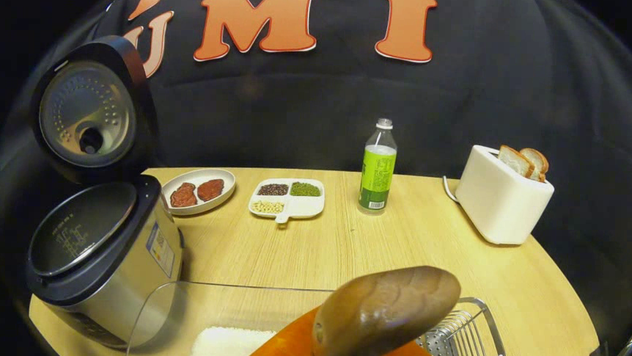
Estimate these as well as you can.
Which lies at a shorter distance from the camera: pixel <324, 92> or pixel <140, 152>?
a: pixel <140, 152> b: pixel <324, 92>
b

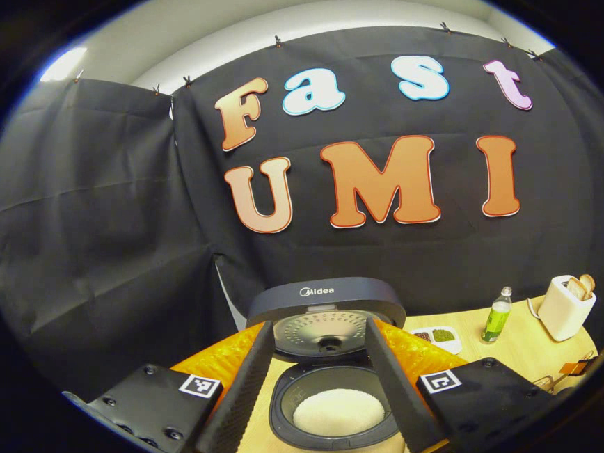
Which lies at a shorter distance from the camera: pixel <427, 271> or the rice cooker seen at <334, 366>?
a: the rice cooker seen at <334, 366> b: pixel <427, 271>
a

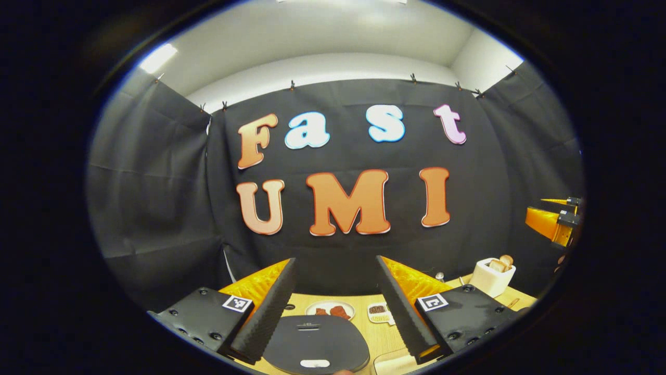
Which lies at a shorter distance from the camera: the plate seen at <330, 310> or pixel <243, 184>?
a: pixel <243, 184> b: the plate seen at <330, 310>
b

